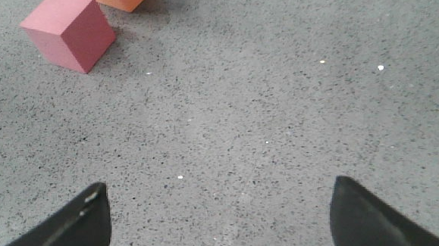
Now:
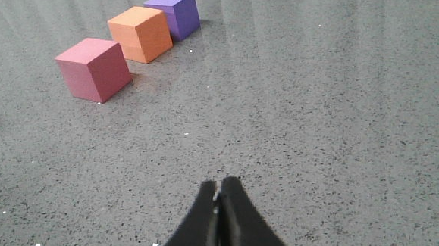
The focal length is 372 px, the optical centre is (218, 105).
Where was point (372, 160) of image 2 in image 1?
[402, 159]
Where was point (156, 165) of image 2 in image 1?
[159, 164]
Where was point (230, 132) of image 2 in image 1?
[239, 119]
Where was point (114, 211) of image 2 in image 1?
[120, 226]
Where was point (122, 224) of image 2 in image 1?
[131, 244]
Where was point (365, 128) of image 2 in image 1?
[394, 114]
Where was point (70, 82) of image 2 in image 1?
[44, 49]
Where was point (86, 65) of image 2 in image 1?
[59, 36]
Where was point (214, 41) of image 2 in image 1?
out of view
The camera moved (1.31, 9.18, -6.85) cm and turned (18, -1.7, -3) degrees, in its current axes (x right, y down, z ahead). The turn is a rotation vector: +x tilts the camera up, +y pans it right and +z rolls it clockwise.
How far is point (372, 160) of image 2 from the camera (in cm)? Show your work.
Match in image 1: (402, 159)
Lens distortion: small
Corrected for the turn = (402, 159) rotated by (-18, 1.7, 3) degrees = (430, 302)
Disparity in y = 302 - 160 = 142 px
Pixels from centre = 302 - 105 = 197 px
Depth = (focal length · move down - pixels from centre · move ahead) / disparity = (372 · 9.18 - 197 · (-6.85)) / 142 = (3414.96 - (-1349.45)) / 142 = 4764.41 / 142 = 33.6 cm
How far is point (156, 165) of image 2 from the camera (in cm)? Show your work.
Match in image 1: (159, 164)
Lens distortion: small
Corrected for the turn = (159, 164) rotated by (-18, 1.7, 3) degrees = (158, 291)
Disparity in y = 291 - 165 = 126 px
Pixels from centre = 291 - 105 = 186 px
Depth = (focal length · move down - pixels from centre · move ahead) / disparity = (372 · 9.18 - 186 · (-6.85)) / 126 = (3414.96 - (-1274.1)) / 126 = 4689.06 / 126 = 37.2 cm
